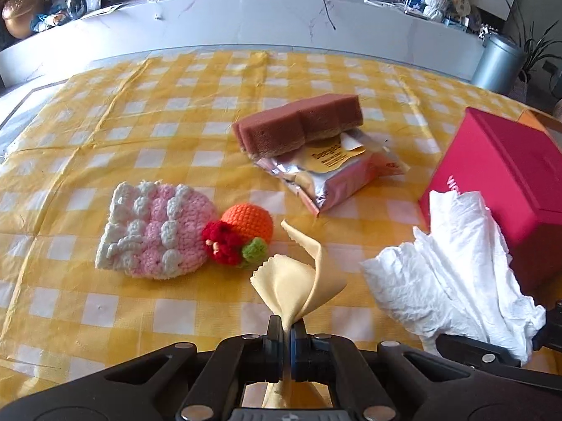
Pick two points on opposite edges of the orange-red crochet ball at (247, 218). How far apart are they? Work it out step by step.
True span ≈ 3.8 cm
Endpoints: (234, 205), (269, 241)
Span in pixels = sqrt((269 - 234)^2 + (241 - 205)^2) = 50 px
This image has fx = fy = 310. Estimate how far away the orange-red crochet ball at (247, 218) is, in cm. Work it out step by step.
Distance = focal length * true span / span in pixels = 310 * 3.8 / 50 = 23.6 cm
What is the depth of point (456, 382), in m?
0.07
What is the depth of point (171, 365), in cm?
8.0
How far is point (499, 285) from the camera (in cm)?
14.7
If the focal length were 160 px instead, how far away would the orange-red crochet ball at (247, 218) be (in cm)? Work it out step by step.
Distance = focal length * true span / span in pixels = 160 * 3.8 / 50 = 12.2 cm
